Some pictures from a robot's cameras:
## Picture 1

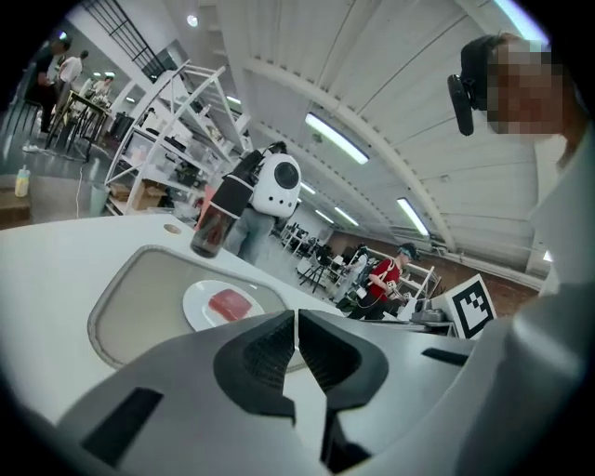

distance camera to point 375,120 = 1.51 metres
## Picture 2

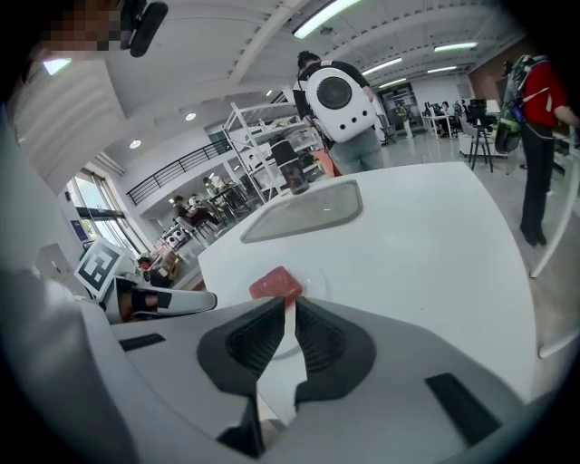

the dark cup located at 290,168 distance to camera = 0.52 metres
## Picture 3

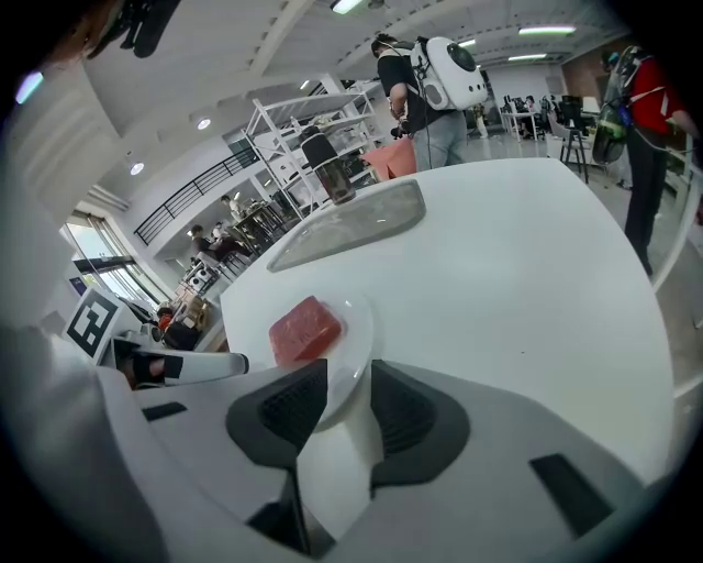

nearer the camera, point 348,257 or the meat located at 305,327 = the meat located at 305,327
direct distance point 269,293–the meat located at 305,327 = 0.19 metres
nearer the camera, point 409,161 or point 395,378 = point 395,378
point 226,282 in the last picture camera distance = 3.06 metres
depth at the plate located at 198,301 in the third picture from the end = 0.20 metres
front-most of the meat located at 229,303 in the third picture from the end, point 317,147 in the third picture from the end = the meat located at 229,303 in the third picture from the end
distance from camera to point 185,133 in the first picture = 1.36 metres
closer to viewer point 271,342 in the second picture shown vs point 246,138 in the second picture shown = point 271,342 in the second picture shown
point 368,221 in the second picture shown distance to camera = 0.23 metres
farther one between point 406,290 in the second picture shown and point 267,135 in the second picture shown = point 267,135 in the second picture shown
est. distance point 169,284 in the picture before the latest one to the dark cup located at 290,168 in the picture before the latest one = 2.60 metres
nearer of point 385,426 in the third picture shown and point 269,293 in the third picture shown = point 385,426 in the third picture shown
